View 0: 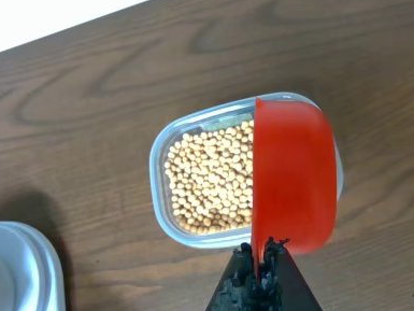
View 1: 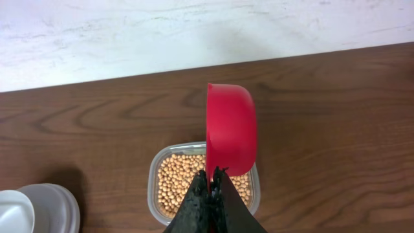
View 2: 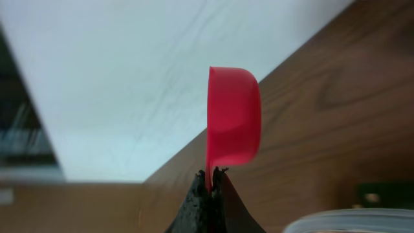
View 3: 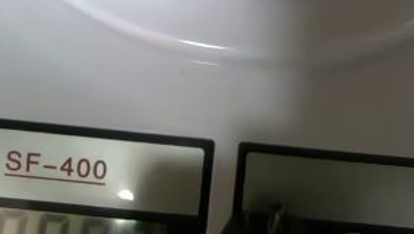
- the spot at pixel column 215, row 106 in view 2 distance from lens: 94 mm
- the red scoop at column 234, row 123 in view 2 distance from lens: 93 mm
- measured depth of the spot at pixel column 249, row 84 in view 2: 100 mm
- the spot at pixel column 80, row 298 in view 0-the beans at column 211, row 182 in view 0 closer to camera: the beans at column 211, row 182 in view 0
